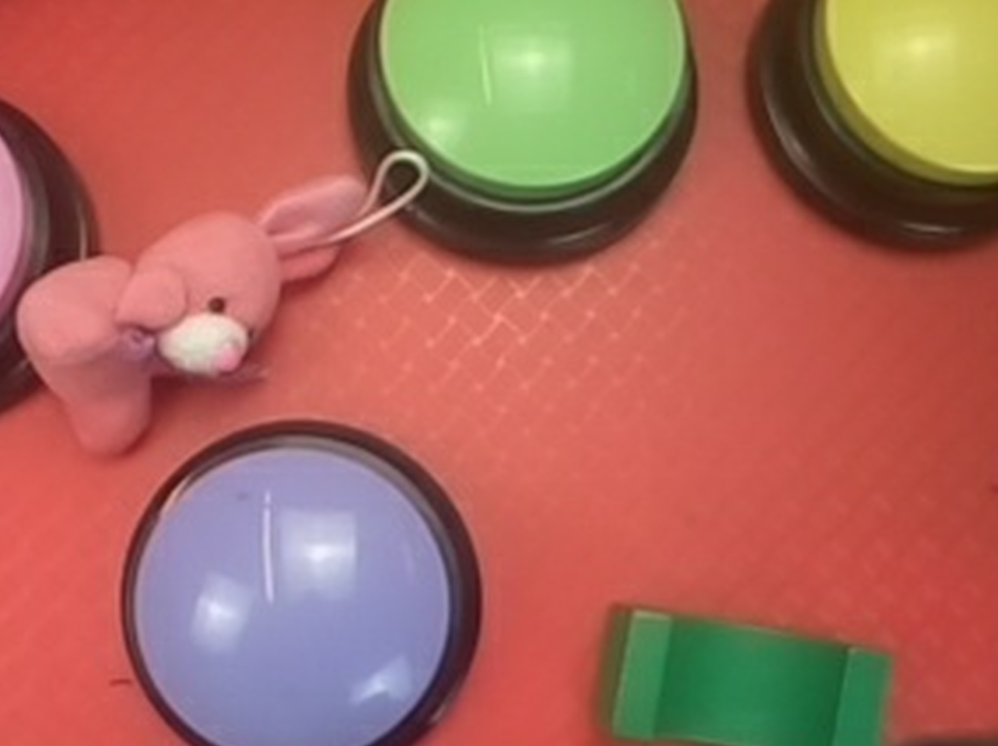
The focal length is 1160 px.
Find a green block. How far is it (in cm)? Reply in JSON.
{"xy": [747, 691], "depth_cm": 27.0}
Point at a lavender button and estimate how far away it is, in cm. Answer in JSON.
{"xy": [299, 593], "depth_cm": 25.3}
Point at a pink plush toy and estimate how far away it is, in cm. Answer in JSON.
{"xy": [152, 313], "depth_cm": 25.8}
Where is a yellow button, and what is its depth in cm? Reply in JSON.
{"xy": [961, 36], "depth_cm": 25.7}
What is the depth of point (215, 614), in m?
0.25
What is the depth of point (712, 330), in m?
0.29
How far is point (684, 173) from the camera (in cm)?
29.8
